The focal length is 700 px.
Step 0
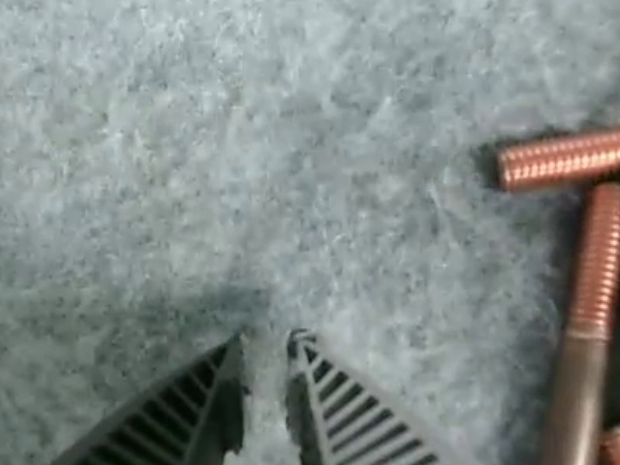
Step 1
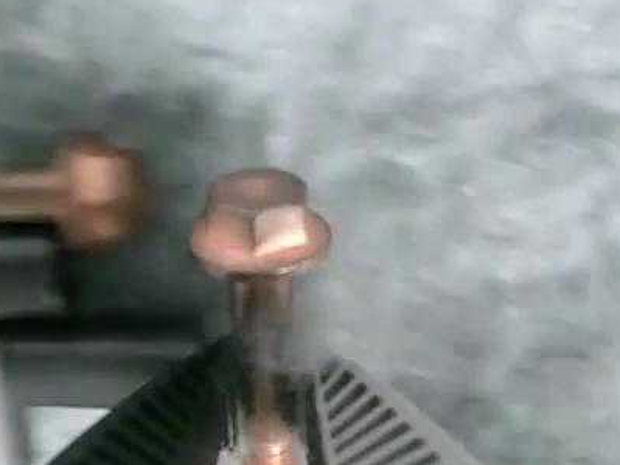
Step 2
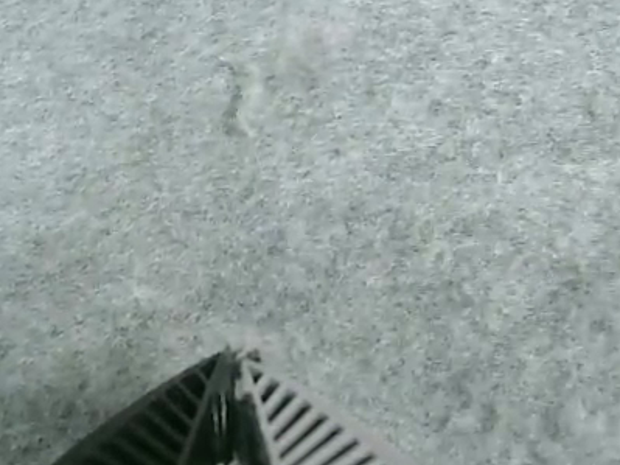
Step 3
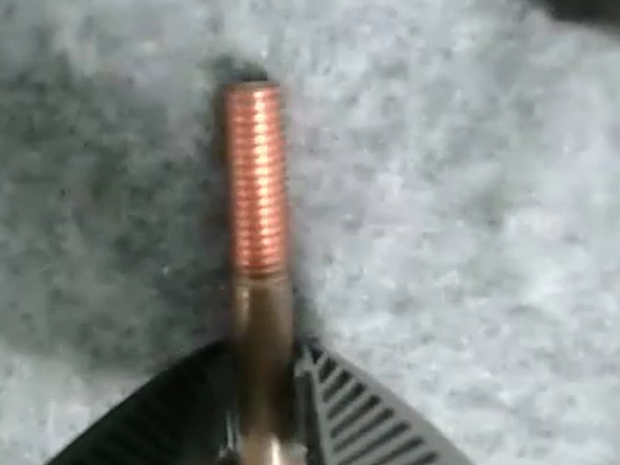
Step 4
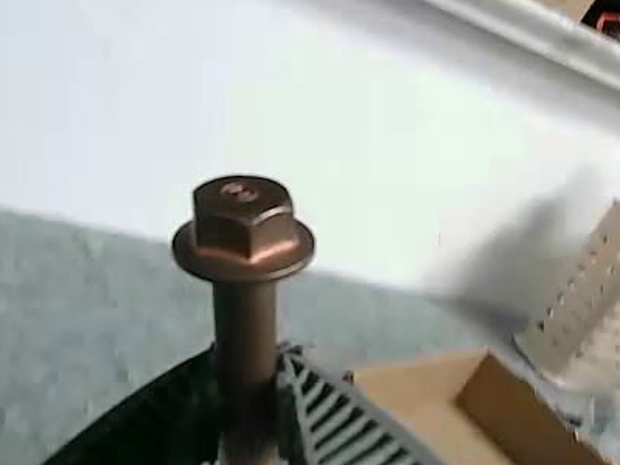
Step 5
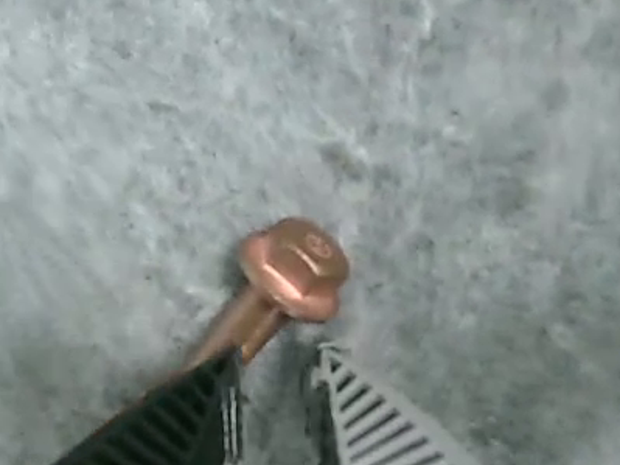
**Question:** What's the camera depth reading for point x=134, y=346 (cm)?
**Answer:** 13.7

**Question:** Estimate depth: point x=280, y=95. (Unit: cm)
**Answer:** 11.8

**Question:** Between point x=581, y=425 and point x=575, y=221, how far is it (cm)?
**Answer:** 3.7

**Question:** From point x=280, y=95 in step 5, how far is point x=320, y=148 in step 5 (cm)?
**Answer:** 1.1

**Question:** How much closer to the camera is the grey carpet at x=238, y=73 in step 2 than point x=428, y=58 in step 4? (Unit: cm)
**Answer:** 24.7

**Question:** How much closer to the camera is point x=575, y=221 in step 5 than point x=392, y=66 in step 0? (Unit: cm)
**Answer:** 2.9

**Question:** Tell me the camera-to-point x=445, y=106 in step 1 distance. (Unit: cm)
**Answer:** 12.1

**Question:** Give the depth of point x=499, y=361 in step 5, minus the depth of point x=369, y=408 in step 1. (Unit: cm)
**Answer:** 2.1

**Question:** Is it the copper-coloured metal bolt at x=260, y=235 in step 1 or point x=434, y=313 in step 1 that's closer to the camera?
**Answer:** copper-coloured metal bolt at x=260, y=235 in step 1

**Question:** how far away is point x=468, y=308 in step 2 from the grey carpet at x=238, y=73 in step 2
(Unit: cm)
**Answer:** 14.4

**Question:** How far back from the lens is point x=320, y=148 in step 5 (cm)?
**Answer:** 11.9

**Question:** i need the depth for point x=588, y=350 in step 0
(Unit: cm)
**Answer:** 13.2

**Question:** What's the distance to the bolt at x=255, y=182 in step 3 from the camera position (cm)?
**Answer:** 11.2

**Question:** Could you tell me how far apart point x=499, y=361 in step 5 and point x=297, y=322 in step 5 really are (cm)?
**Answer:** 3.6

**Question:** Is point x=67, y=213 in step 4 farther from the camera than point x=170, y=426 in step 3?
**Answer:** Yes

